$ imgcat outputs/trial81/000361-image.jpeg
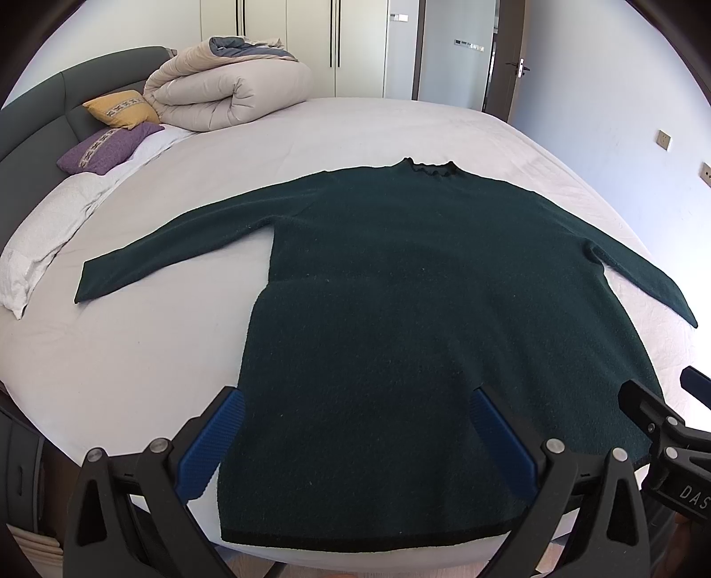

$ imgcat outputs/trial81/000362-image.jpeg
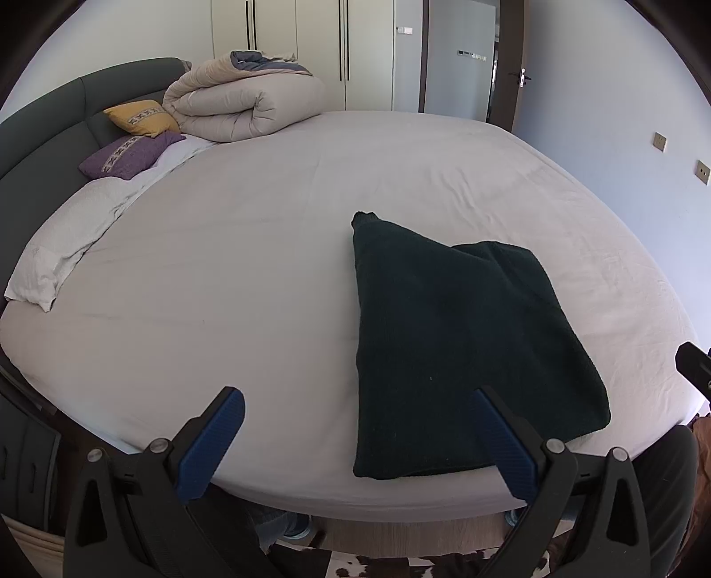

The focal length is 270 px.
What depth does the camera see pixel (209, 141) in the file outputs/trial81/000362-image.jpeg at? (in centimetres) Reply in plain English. Roughly 99.6 cm.
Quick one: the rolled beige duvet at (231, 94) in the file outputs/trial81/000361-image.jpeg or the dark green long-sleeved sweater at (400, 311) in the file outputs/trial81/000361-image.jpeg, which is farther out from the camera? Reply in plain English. I'd go with the rolled beige duvet.
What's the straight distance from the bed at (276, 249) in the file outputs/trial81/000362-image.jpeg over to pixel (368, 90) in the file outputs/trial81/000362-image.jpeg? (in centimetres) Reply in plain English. Around 230.7 cm, point to point.
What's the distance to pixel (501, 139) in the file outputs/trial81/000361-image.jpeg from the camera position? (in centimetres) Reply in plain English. It's about 77.5 cm away.
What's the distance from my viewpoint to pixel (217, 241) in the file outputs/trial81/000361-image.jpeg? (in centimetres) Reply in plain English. Approximately 33.8 cm.
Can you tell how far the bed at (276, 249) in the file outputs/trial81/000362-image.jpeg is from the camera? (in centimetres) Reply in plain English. Looks like 37.5 cm.
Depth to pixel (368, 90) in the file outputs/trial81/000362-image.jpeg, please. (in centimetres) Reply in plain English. Estimated at 182.8 cm.
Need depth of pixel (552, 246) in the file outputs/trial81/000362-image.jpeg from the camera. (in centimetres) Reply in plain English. Roughly 37.9 cm.
